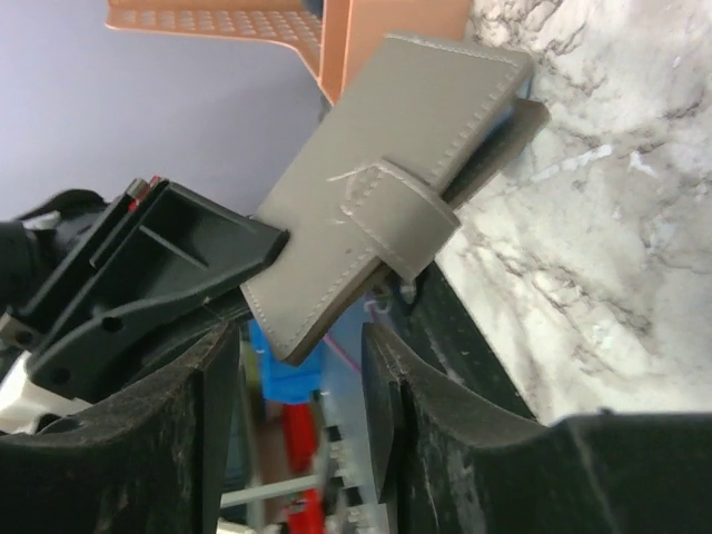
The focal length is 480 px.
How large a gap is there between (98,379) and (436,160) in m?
0.16

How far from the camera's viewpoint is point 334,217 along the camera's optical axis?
0.515 ft

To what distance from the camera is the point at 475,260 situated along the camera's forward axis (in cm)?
37.9

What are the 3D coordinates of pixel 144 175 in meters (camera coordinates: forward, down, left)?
(0.718, -0.141, 0.326)

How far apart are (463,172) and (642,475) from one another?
0.376ft

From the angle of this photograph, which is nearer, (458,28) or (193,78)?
(458,28)

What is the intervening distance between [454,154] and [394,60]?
2.09 inches

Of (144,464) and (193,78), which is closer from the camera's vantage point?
(144,464)

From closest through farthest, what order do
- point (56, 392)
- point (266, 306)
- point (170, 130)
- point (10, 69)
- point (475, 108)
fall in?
point (475, 108), point (266, 306), point (56, 392), point (10, 69), point (170, 130)

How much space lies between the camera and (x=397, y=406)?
0.10 meters

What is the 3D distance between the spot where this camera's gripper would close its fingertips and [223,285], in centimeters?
3.9

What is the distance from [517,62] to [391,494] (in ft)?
0.39

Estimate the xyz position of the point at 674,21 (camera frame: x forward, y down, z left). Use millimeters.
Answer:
(210, -103, -133)

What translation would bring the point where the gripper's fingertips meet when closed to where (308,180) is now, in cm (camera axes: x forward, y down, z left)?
(2.5, -5.0, 0.0)

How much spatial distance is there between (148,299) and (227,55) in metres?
0.56

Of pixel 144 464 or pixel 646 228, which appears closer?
pixel 144 464

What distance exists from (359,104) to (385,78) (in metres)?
0.01

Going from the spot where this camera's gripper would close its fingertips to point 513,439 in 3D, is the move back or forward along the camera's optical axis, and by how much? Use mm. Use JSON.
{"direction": "back", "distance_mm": 88}

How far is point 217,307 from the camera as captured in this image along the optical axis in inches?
7.10

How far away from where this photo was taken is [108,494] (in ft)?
0.21

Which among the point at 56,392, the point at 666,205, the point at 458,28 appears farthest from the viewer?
the point at 458,28

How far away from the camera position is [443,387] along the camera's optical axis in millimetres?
95

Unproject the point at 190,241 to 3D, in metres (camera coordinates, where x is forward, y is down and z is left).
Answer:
(0.196, -0.010, 0.069)

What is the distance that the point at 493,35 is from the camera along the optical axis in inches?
12.76

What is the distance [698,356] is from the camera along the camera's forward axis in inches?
8.55

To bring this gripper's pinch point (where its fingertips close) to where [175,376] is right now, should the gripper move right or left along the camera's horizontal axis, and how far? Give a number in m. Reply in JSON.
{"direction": "left", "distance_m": 0.021}

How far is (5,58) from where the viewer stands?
1.847 ft
